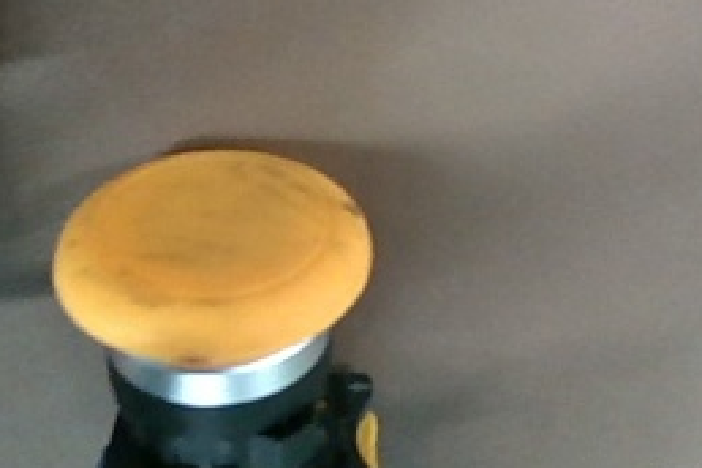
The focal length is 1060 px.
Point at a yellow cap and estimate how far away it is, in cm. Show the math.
Pixel: (213, 257)
Edge pixels: (55, 259), (371, 259)
Span in pixels = 371 - 55 = 316 px
Physical span ≈ 3.8 cm
Distance = focal length * physical span / span in pixels = 1060 * 3.8 / 316 = 12.7 cm
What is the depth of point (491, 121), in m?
0.147
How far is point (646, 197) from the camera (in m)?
0.154
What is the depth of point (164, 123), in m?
0.145
